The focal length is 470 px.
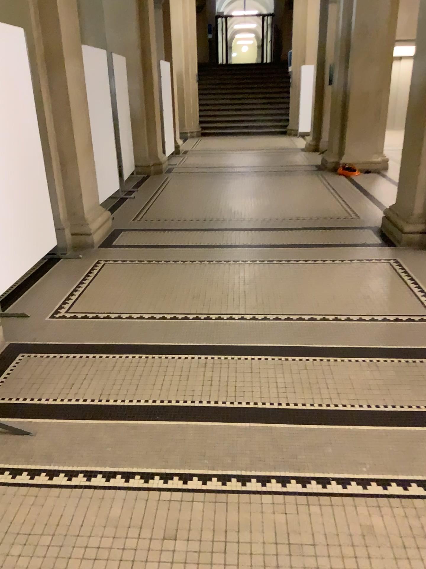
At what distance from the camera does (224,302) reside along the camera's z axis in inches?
141

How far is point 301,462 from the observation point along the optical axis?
202cm

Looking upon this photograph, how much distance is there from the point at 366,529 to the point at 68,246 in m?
3.78

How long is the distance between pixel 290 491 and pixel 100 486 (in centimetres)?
77

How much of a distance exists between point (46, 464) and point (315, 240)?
3582 mm

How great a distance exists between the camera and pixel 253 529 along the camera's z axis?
173 cm

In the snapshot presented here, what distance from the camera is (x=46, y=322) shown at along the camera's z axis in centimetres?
331

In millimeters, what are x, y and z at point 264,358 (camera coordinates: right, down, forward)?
(310, 474, 2822)

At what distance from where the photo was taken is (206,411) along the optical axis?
7.76ft

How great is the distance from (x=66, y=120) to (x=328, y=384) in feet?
11.4

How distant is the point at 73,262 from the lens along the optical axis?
4.52 metres

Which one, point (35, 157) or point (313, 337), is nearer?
point (313, 337)

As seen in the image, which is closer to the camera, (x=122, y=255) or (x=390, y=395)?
(x=390, y=395)

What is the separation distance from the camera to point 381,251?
179 inches

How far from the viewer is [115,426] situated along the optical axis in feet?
7.43

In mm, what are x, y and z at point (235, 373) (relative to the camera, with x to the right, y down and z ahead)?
(131, 538, 2680)

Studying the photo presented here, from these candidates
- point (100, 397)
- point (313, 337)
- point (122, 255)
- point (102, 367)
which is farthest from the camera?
point (122, 255)

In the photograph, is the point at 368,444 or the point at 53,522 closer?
the point at 53,522

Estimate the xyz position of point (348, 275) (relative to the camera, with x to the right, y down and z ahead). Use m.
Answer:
(1.15, -0.02, 4.00)

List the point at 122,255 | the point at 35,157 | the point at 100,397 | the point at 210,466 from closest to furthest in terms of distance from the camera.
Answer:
the point at 210,466
the point at 100,397
the point at 35,157
the point at 122,255

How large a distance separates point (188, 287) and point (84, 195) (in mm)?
1659

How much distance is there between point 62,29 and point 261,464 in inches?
164

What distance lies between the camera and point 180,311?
11.4 ft
